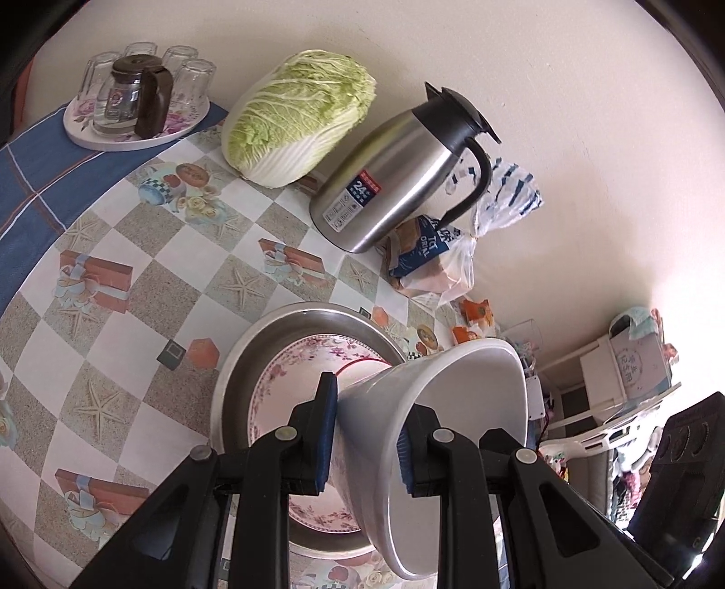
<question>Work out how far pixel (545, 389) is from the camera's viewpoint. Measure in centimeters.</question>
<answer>83.3</answer>
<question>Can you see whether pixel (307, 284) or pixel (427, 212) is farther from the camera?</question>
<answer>pixel (427, 212)</answer>
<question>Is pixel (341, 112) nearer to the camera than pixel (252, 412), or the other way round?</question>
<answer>pixel (252, 412)</answer>
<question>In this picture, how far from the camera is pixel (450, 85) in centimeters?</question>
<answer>30.6</answer>
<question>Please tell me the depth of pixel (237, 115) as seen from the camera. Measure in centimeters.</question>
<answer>24.6</answer>
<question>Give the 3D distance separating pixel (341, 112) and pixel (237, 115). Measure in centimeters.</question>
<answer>12.6</answer>
